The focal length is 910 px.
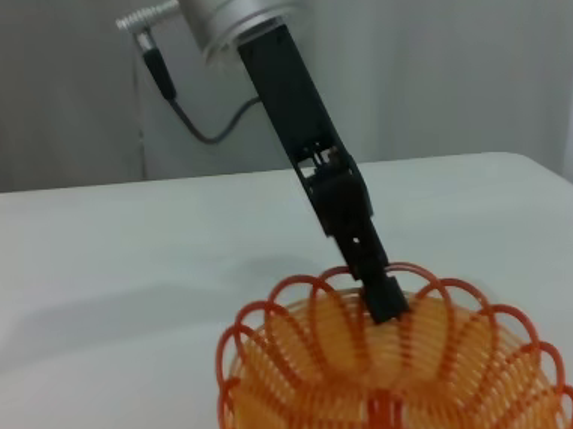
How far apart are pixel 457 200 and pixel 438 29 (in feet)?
2.159

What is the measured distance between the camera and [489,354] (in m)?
0.453

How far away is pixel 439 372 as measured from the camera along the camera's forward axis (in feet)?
1.527

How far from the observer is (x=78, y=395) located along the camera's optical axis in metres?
0.505

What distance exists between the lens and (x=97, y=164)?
2.054 m

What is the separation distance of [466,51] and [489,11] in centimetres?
8.3

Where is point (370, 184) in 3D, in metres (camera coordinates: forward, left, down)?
(0.838, -0.078, -0.028)

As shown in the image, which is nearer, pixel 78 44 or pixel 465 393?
pixel 465 393

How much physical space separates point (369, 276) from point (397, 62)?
113.5 centimetres

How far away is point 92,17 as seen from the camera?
1.941m

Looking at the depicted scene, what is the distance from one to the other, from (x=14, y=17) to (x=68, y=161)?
1.051ft

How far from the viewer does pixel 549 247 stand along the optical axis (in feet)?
2.324

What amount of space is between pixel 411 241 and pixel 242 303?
170 mm

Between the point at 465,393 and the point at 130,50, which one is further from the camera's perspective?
the point at 130,50

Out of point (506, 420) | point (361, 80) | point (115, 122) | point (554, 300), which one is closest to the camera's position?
point (506, 420)

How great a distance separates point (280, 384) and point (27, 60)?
164.7 cm

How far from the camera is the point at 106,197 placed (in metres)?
0.790

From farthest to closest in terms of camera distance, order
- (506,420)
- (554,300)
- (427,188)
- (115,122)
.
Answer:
(115,122)
(427,188)
(554,300)
(506,420)

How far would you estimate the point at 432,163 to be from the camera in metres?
0.898

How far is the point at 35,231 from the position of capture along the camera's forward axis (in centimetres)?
71.9

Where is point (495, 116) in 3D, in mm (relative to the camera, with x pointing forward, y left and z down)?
(1279, -294, -138)

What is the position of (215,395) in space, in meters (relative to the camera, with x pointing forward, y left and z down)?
(0.507, 0.040, 0.101)

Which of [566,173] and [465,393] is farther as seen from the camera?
[566,173]
